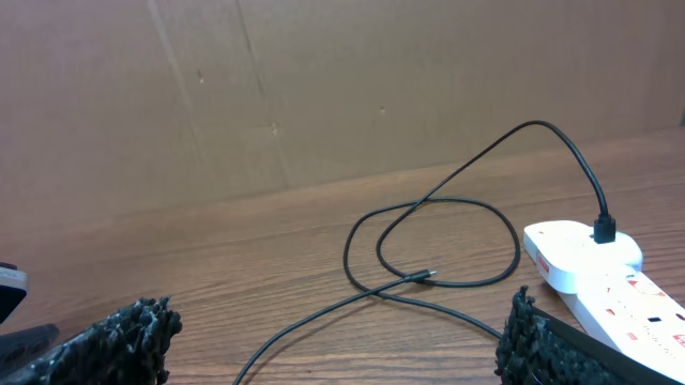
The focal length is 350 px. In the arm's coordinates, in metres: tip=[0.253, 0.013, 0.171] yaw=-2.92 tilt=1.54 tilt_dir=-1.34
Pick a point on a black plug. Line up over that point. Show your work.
Black plug: at (605, 222)
Going straight down, the gripper lands: below the image
Offset right in the image ≈ 0.191 m
Offset up in the image ≈ 0.165 m
Image right, in the arm's axes = (cos(yaw), sin(yaw)) = (cos(-2.92), sin(-2.92)) = (-0.976, -0.220)
Image up, in the arm's axes = (-sin(yaw), cos(yaw)) = (0.220, -0.976)
Move = offset right · image right + offset up · image up = 0.191 · (-0.976, -0.220) + 0.165 · (0.220, -0.976) = (-0.150, -0.203) m
New position = tip + move = (0.253, 0.013) + (-0.150, -0.203) = (0.103, -0.190) m
Distance to move = √((-0.150)² + (-0.203)²) = 0.252 m
Lined up before the move (within 0.02 m)? 0.252 ≥ 0.02, so no
